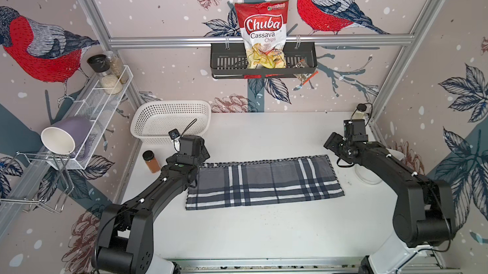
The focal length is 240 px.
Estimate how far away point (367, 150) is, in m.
0.661
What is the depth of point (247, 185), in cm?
96.5
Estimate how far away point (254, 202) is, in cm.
91.1
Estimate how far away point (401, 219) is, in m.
0.501
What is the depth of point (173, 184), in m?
0.592
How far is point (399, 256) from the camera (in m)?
0.551
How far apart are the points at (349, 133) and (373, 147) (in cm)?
10.1
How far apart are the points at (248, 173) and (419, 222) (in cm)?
63.2
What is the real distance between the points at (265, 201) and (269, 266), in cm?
22.3
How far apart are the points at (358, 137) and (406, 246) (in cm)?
33.0
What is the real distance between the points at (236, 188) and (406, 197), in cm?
60.4
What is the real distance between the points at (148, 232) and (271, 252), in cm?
52.6
